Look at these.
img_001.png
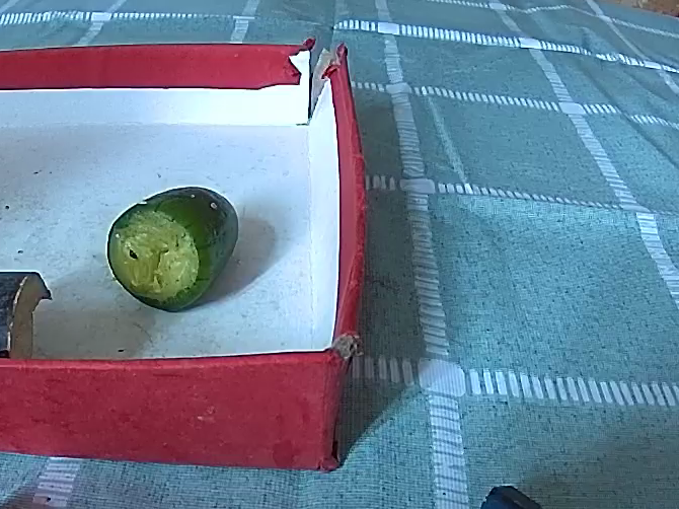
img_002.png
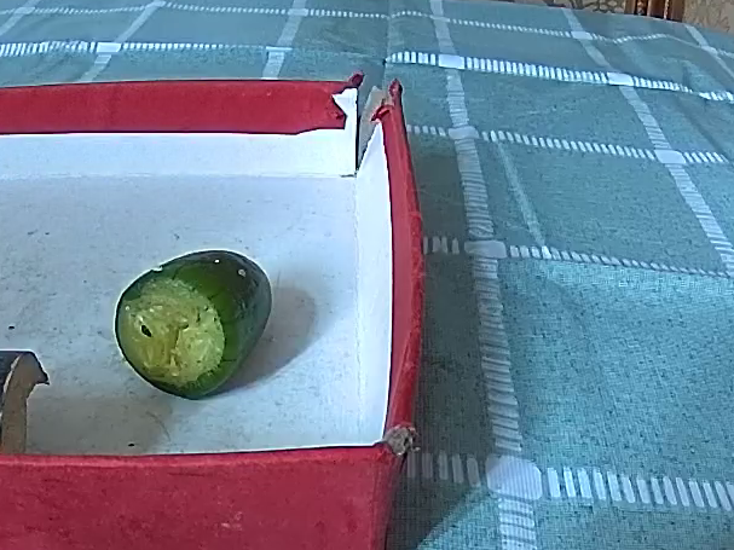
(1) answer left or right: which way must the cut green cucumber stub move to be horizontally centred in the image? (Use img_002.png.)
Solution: right
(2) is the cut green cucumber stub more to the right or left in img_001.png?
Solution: left
